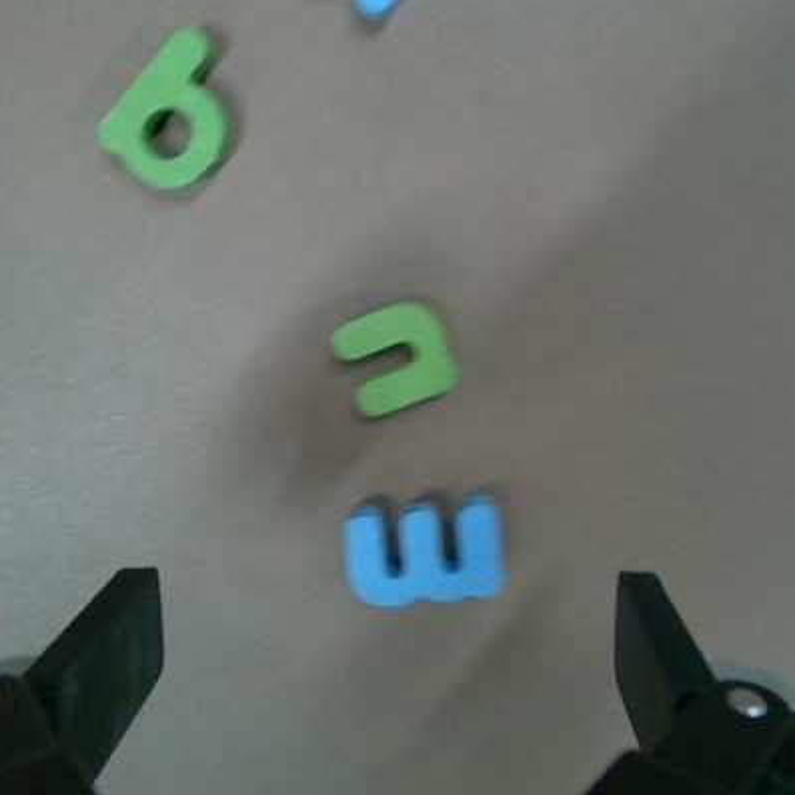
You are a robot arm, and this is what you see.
Aligning the TCP with the small green letter at (165, 89) requires a shift to the left.
The approach-axis offset between the TCP and the small green letter at (165, 89) is 1.4 cm.
